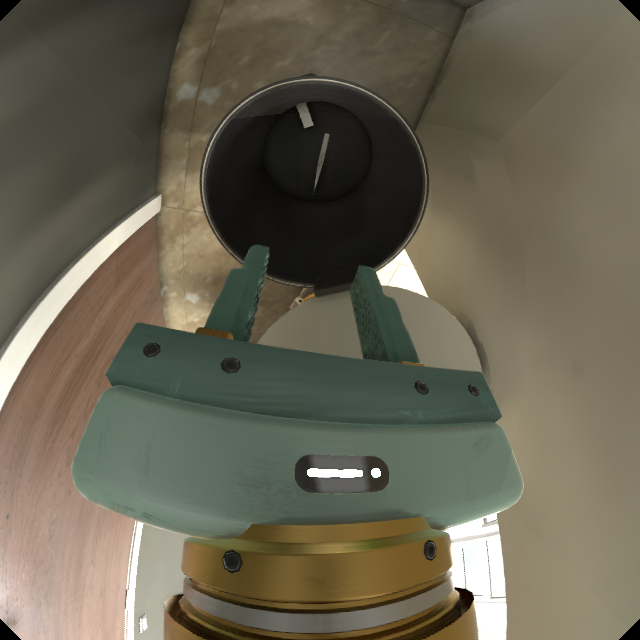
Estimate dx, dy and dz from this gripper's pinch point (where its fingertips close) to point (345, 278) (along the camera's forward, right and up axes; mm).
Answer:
(173, 36, 23)

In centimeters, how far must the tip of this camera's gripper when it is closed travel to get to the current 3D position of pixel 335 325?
14.7

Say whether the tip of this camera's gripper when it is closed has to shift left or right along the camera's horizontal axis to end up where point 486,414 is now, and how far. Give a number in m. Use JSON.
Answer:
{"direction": "right", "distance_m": 0.055}

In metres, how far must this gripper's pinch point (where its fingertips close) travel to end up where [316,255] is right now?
0.244

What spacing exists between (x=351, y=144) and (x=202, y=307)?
663 mm

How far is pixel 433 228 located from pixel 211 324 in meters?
0.361

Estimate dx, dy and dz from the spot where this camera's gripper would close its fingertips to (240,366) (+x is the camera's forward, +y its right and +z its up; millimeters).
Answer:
(-91, -14, -39)

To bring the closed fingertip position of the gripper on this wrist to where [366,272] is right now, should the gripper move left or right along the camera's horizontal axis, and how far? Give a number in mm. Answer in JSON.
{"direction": "right", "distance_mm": 31}

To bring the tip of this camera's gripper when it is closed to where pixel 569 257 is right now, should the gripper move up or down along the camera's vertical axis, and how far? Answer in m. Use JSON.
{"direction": "up", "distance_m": 0.019}

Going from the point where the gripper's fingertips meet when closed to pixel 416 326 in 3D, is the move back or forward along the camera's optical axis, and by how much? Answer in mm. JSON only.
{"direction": "forward", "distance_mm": 108}

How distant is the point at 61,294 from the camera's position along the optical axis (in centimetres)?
28.1

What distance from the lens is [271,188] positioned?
497mm

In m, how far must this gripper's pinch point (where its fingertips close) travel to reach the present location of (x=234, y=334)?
0.077

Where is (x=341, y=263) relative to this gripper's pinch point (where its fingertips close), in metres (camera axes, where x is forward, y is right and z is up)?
(0.207, 0.034, 0.049)

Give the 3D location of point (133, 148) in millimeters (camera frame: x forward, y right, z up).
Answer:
(364, -383, 352)

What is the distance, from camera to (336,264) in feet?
1.177

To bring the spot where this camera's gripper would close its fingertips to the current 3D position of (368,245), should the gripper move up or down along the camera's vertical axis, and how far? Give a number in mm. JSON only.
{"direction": "up", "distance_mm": 75}

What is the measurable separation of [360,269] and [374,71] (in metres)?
0.536

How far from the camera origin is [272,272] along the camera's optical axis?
1.073ft

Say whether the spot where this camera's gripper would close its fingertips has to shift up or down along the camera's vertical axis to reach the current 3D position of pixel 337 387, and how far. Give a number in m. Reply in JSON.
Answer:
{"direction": "down", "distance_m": 0.045}
